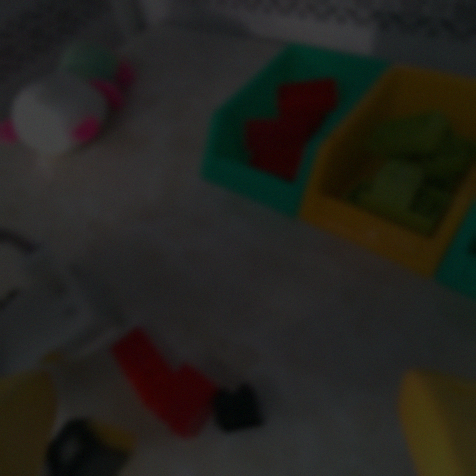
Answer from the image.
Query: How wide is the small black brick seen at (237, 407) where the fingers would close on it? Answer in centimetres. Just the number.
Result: 3.1
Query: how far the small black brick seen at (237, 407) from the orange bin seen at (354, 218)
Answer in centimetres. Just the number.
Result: 17.6
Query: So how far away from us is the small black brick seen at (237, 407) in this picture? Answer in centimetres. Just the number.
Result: 26.9
